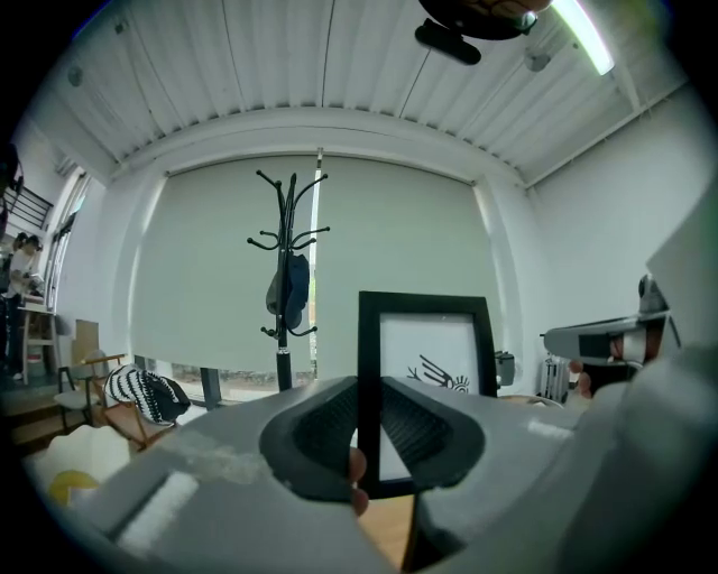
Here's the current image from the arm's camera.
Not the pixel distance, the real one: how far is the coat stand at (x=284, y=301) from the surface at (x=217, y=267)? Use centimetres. 88.3 centimetres
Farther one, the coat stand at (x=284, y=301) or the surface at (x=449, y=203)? the surface at (x=449, y=203)
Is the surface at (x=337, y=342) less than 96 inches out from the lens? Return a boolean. true
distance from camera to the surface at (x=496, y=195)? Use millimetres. 1350 millimetres
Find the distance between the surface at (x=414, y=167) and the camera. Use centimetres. 141.6 centimetres
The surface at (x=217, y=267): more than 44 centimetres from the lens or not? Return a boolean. true
